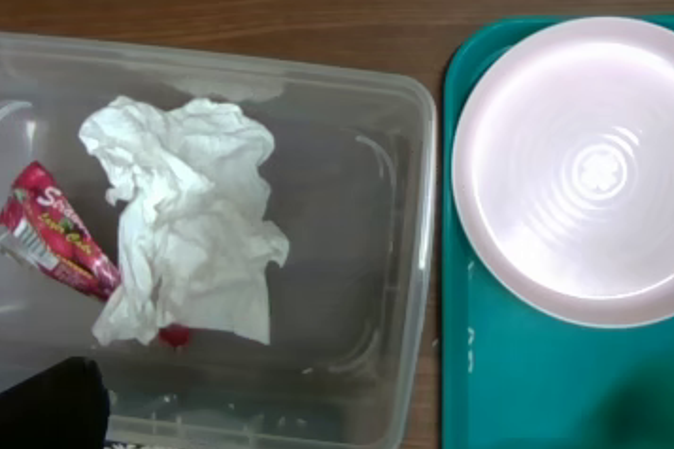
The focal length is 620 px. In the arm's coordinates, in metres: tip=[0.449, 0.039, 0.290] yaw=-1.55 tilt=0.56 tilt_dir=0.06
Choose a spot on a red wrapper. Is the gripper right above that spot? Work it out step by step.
Red wrapper: at (46, 240)
Spot straight below the gripper: (409, 289)
Error right in the image: about -0.211 m
Error up in the image: about 0.020 m
Image right, in the arm's axes = (cos(yaw), sin(yaw)) = (cos(-1.55), sin(-1.55)) = (0.021, -1.000)
Image up, in the arm's axes = (-sin(yaw), cos(yaw)) = (1.000, 0.021)
Move = error right * image right + error up * image up = -0.211 * (0.021, -1.000) + 0.020 * (1.000, 0.021) = (0.016, 0.211) m
Target = tip + move = (0.449, 0.039) + (0.016, 0.211) = (0.465, 0.250) m
Length of the move = sqrt(0.016^2 + 0.211^2) = 0.212 m
Lined up (within 0.02 m)? 0.212 >= 0.02, so no
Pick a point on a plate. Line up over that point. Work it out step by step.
Plate: at (612, 174)
Spot straight below the gripper: (409, 289)
Error right in the image: about 0.125 m
Error up in the image: about 0.064 m
Image right, in the arm's axes = (cos(yaw), sin(yaw)) = (cos(-1.55), sin(-1.55)) = (0.021, -1.000)
Image up, in the arm's axes = (-sin(yaw), cos(yaw)) = (1.000, 0.021)
Move = error right * image right + error up * image up = 0.125 * (0.021, -1.000) + 0.064 * (1.000, 0.021) = (0.067, -0.124) m
Target = tip + move = (0.449, 0.039) + (0.067, -0.124) = (0.516, -0.085) m
Length of the move = sqrt(0.067^2 + (-0.124)^2) = 0.141 m
Lined up to begin with (within 0.02 m)? 0.141 >= 0.02, so no
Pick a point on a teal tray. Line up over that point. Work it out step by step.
Teal tray: at (565, 393)
Spot straight below the gripper: (409, 289)
Error right in the image: about 0.095 m
Error up in the image: about -0.070 m
Image right, in the arm's axes = (cos(yaw), sin(yaw)) = (cos(-1.55), sin(-1.55)) = (0.021, -1.000)
Image up, in the arm's axes = (-sin(yaw), cos(yaw)) = (1.000, 0.021)
Move = error right * image right + error up * image up = 0.095 * (0.021, -1.000) + (-0.070) * (1.000, 0.021) = (-0.068, -0.096) m
Target = tip + move = (0.449, 0.039) + (-0.068, -0.096) = (0.381, -0.057) m
Length of the move = sqrt((-0.068)^2 + (-0.096)^2) = 0.118 m
Lined up to begin with (within 0.02 m)? 0.118 >= 0.02, so no
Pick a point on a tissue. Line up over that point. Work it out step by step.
Tissue: at (180, 155)
Spot straight below the gripper: (409, 289)
Error right in the image: about -0.132 m
Error up in the image: about 0.070 m
Image right, in the arm's axes = (cos(yaw), sin(yaw)) = (cos(-1.55), sin(-1.55)) = (0.021, -1.000)
Image up, in the arm's axes = (-sin(yaw), cos(yaw)) = (1.000, 0.021)
Move = error right * image right + error up * image up = -0.132 * (0.021, -1.000) + 0.070 * (1.000, 0.021) = (0.067, 0.133) m
Target = tip + move = (0.449, 0.039) + (0.067, 0.133) = (0.516, 0.172) m
Length of the move = sqrt(0.067^2 + 0.133^2) = 0.149 m
Lined up to begin with (within 0.02 m)? 0.149 >= 0.02, so no
